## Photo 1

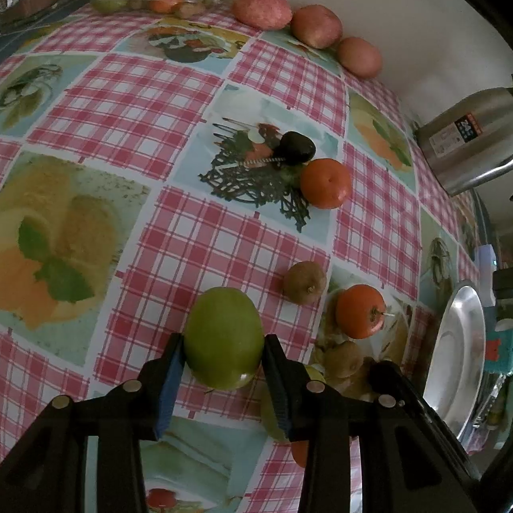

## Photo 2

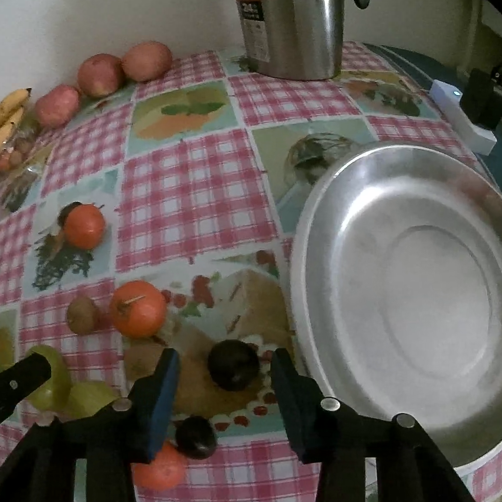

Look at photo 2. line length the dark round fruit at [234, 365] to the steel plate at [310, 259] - 6.9 centimeters
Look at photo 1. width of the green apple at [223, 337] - 3.7 centimeters
